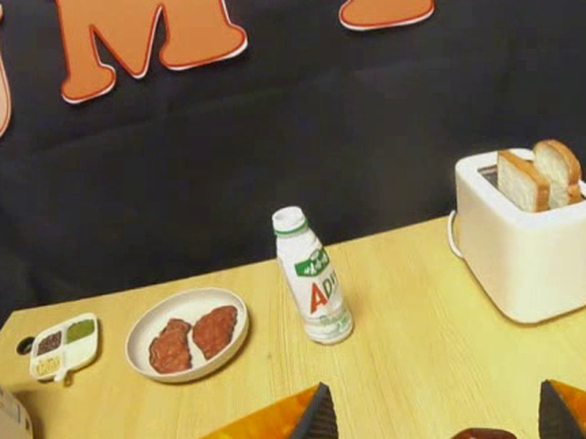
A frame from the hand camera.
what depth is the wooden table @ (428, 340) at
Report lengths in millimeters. The depth is 481 millimeters.
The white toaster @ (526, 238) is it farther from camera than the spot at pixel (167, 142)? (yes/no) no
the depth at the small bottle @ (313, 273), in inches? About 19.2 inches.
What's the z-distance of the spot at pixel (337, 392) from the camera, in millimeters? I'd say 454 millimeters.
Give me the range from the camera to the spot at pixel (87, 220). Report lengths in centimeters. Its depth is about 83.9 centimeters.
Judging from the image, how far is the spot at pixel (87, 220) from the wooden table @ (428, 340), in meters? Approximately 0.705 meters.
